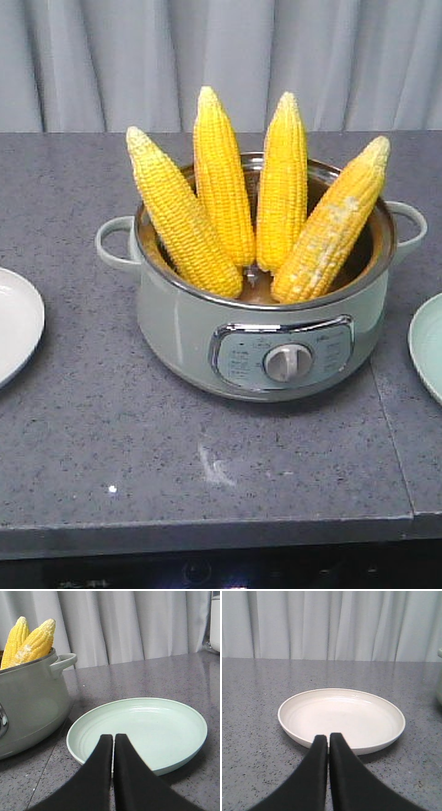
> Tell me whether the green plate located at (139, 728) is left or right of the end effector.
Relative to the gripper, the green plate located at (139, 728) is on the right.
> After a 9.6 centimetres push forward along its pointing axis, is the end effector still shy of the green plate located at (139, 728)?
Yes
